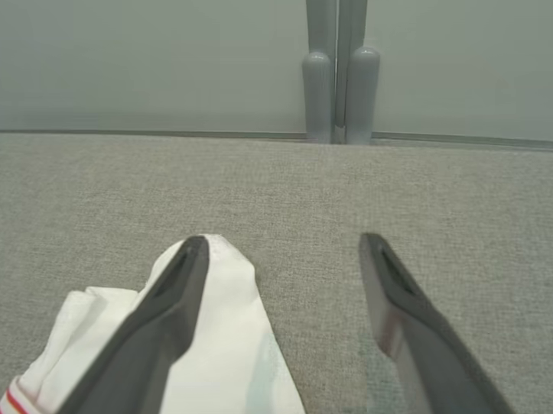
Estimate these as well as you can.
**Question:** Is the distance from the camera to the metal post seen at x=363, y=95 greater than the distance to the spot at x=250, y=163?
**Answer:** yes

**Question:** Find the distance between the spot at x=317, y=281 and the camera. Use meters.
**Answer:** Somewhere near 0.211 m.

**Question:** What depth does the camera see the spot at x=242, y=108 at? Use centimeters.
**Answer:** I'd estimate 61.6 cm.

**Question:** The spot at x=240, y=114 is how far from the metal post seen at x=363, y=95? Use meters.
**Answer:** Roughly 0.200 m in a straight line.

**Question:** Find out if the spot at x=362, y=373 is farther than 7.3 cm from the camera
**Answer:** yes

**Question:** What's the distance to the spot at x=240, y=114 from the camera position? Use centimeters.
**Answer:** Maybe 62.8 cm.

